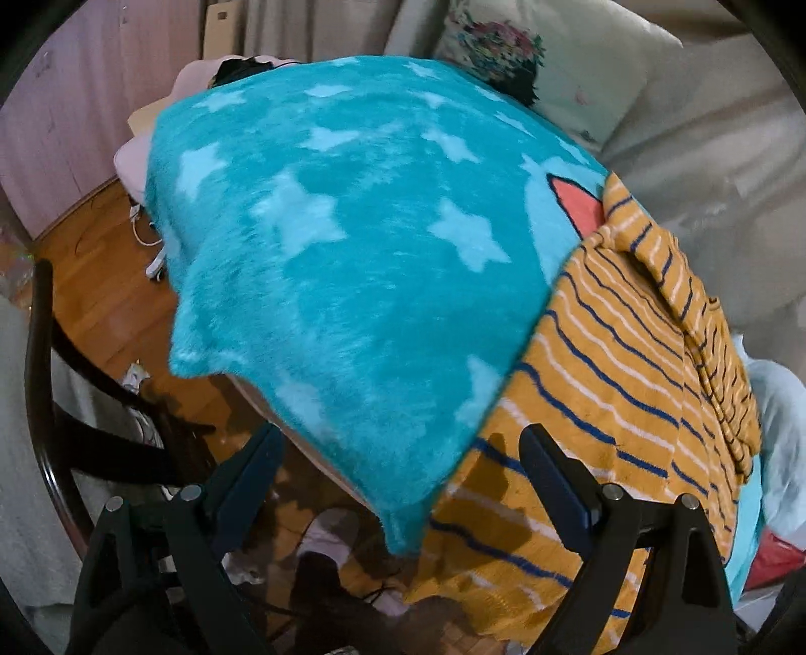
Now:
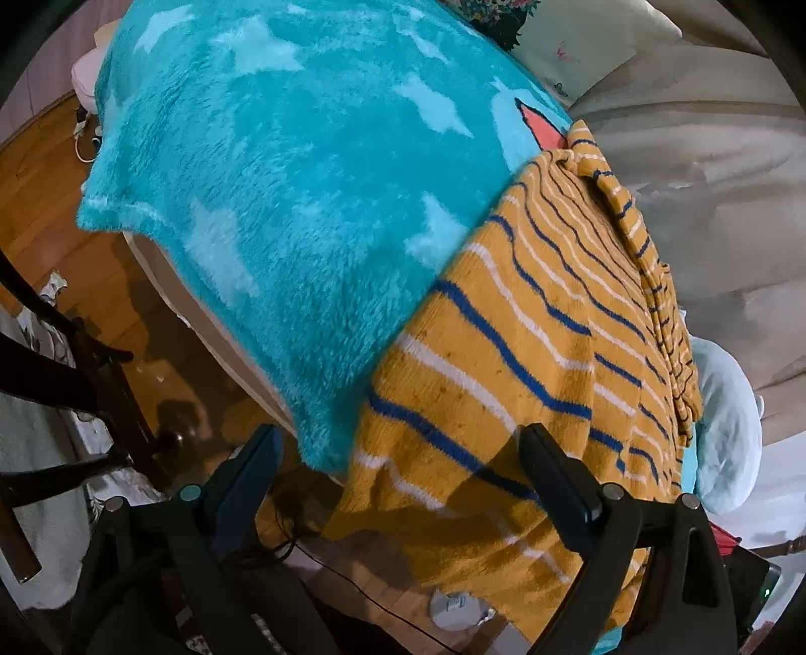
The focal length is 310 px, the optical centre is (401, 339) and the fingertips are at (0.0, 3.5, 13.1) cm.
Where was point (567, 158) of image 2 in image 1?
[602, 241]
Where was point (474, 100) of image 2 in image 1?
[507, 202]
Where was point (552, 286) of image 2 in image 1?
[583, 401]
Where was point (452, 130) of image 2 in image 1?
[490, 261]
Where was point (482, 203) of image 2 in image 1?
[520, 342]
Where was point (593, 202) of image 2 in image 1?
[635, 273]
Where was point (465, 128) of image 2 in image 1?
[502, 252]
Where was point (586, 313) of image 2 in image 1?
[616, 418]
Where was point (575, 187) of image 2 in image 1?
[614, 267]
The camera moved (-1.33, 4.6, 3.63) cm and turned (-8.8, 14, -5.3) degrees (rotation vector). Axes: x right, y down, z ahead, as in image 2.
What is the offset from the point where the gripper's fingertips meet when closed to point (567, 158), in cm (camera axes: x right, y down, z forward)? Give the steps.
Match in image 1: (602, 241)
Lens distortion: too large to triangulate
Depth ≈ 20.9 cm
Right of the camera ≈ 14.6 cm
Down from the camera ≈ -15.9 cm
Offset = (right, down, depth) − fingertips = (14.6, -15.9, 20.9) − (0.0, 3.5, 13.1) = (14.6, -19.4, 7.8) cm
Would the fingertips close on that exact spot? no
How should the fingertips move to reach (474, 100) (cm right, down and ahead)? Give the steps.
Match in image 1: (507, 202)
Lens distortion: too large to triangulate
Depth ≈ 17.7 cm
Right of the camera ≈ 5.5 cm
Down from the camera ≈ -18.0 cm
Offset = (right, down, depth) − fingertips = (5.5, -18.0, 17.7) − (0.0, 3.5, 13.1) = (5.5, -21.5, 4.6) cm
Would the fingertips close on that exact spot? no
